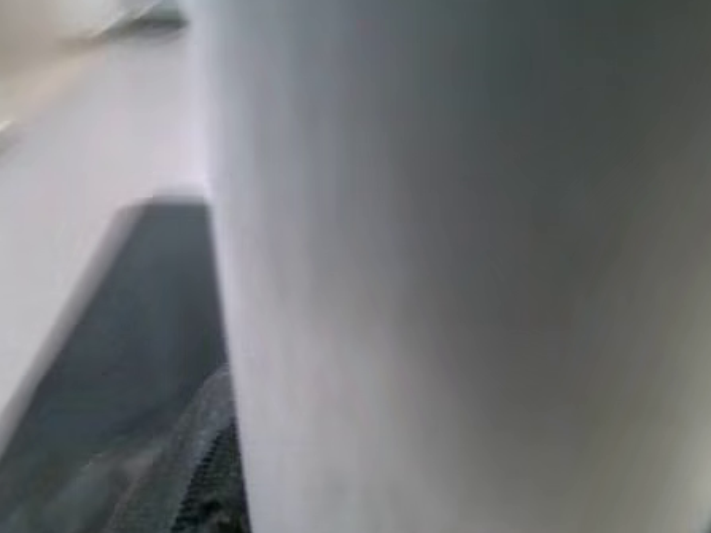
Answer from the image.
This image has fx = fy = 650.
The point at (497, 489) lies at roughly 2.3in from the camera.
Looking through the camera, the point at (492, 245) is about 2.0in away.
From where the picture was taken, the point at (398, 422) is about 2.3in away.
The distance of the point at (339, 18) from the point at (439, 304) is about 0.9in.
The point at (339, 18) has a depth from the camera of 1.9in.
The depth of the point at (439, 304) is 2.1in.
